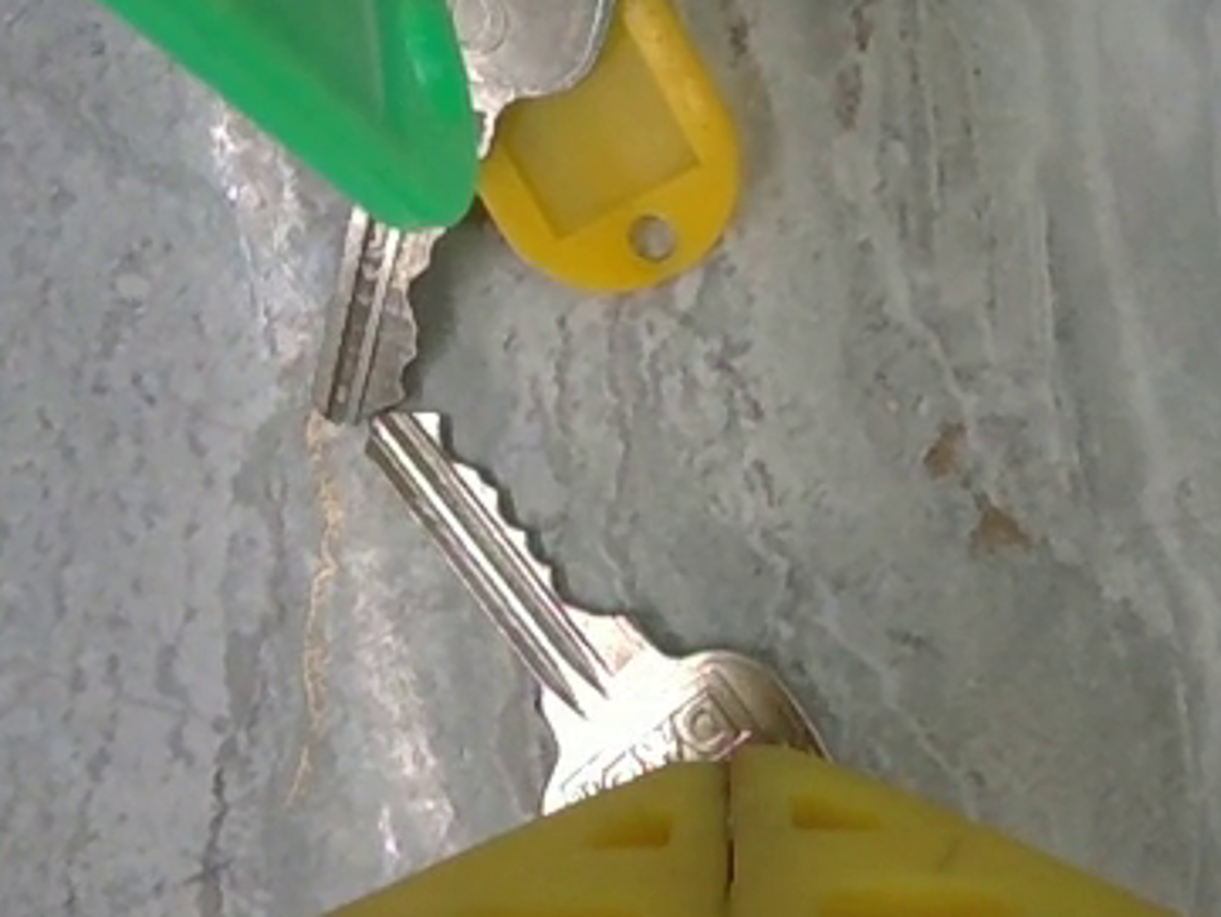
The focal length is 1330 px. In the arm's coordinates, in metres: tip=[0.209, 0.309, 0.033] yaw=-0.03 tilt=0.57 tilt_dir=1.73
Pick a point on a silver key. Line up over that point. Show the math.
Silver key: at (492, 526)
Going straight down, the gripper lands at: (755, 769)
Gap right in the picture ≈ -0.023 m
Gap up in the picture ≈ 0.021 m
Picture right, in the arm's axes = (cos(yaw), sin(yaw)) = (cos(-0.03), sin(-0.03)) = (1.000, -0.030)
Picture up, in the arm's axes = (-sin(yaw), cos(yaw)) = (0.030, 1.000)
Move = gap right * picture right + gap up * picture up = -0.023 * (1.000, -0.030) + 0.021 * (0.030, 1.000) = (-0.022, 0.022) m
Target = tip + move = (0.209, 0.309) + (-0.022, 0.022) = (0.187, 0.331) m
Length of the move = sqrt((-0.022)^2 + 0.022^2) = 0.031 m
Lined up already (within 0.02 m)? 0.031 >= 0.02, so no
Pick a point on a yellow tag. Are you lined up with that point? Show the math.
Yellow tag: at (610, 153)
Going straight down, the gripper lands at: (755, 769)
Gap right in the picture ≈ -0.011 m
Gap up in the picture ≈ 0.052 m
Picture right, in the arm's axes = (cos(yaw), sin(yaw)) = (cos(-0.03), sin(-0.03)) = (1.000, -0.030)
Picture up, in the arm's axes = (-sin(yaw), cos(yaw)) = (0.030, 1.000)
Move = gap right * picture right + gap up * picture up = -0.011 * (1.000, -0.030) + 0.052 * (0.030, 1.000) = (-0.009, 0.052) m
Target = tip + move = (0.209, 0.309) + (-0.009, 0.052) = (0.200, 0.361) m
Length of the move = sqrt((-0.009)^2 + 0.052^2) = 0.053 m
Lined up (within 0.02 m)? 0.053 >= 0.02, so no
